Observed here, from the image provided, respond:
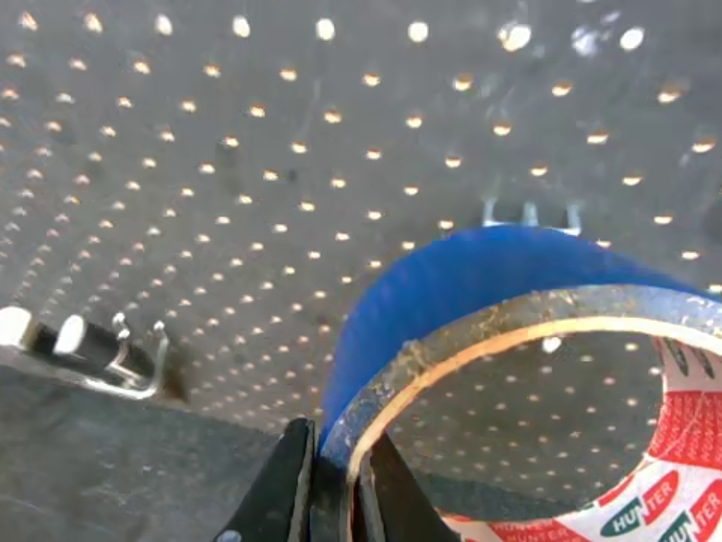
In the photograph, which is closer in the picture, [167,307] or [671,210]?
[671,210]

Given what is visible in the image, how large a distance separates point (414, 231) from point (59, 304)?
0.247 metres

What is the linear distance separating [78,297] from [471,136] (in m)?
0.256

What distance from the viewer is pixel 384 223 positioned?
0.195 m

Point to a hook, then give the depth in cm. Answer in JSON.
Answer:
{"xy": [533, 214], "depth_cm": 17.6}

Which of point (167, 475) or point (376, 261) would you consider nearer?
point (376, 261)

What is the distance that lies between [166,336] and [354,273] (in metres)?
0.152

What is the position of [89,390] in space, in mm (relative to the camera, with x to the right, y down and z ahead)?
(-233, 103, 407)

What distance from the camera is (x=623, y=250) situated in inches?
7.05

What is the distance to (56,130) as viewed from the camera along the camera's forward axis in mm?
199

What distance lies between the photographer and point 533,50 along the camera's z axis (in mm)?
139

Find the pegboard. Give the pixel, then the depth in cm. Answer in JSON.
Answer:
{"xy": [155, 136], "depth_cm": 19.0}

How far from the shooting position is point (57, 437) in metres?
0.383

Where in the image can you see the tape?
(486, 286)

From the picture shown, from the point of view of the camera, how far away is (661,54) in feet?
0.436

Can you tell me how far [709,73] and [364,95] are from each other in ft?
0.306

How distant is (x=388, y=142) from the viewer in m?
0.169

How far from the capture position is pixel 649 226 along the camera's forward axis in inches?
6.70

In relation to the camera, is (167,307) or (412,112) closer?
(412,112)

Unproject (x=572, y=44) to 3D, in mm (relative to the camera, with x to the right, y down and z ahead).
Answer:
(56, -61, 135)
